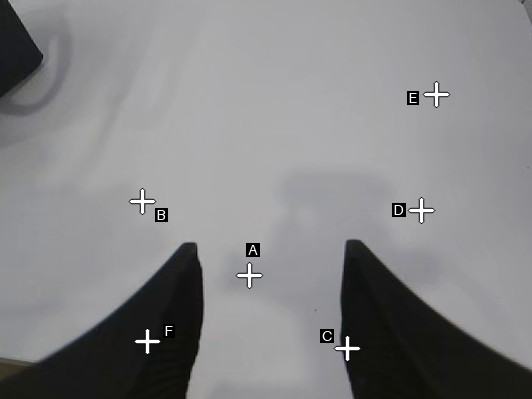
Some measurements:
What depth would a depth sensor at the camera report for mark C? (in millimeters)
110 millimetres
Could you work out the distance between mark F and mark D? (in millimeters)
390 millimetres
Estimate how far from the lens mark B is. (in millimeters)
415 millimetres
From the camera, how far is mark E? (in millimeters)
520 millimetres
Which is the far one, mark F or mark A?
mark A
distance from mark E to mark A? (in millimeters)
314 millimetres
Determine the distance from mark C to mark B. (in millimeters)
334 millimetres
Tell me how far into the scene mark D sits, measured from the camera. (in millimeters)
427 millimetres
